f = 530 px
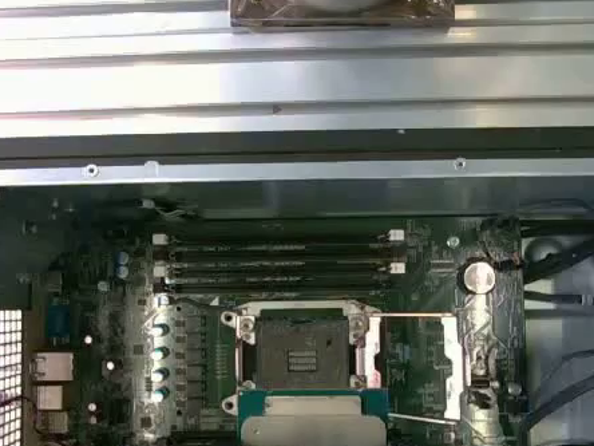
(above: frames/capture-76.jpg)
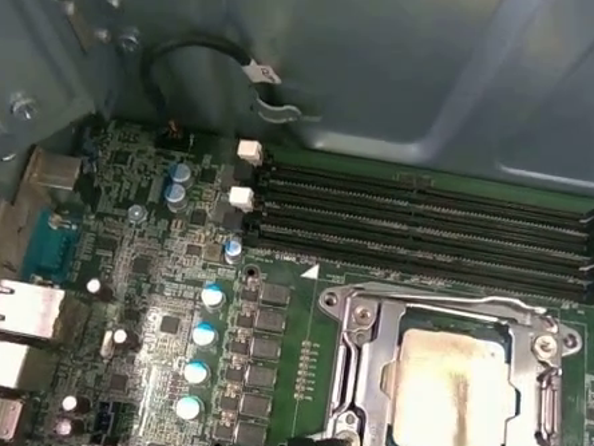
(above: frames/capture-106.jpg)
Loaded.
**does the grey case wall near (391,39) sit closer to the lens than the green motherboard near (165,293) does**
yes

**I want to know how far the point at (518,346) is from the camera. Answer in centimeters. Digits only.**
19.7

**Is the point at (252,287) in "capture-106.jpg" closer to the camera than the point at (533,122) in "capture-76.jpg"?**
yes

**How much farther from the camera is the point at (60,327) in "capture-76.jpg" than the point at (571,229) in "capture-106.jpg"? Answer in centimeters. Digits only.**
11.0

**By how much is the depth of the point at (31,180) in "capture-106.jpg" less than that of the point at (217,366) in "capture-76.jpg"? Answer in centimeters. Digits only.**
14.4

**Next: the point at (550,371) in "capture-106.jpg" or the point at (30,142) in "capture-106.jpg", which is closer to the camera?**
point at (30,142) in "capture-106.jpg"

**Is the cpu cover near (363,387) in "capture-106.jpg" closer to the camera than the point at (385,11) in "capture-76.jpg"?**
yes

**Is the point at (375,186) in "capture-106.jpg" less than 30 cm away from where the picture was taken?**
yes

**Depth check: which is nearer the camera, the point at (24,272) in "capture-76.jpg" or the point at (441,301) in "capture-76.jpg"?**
point at (24,272) in "capture-76.jpg"

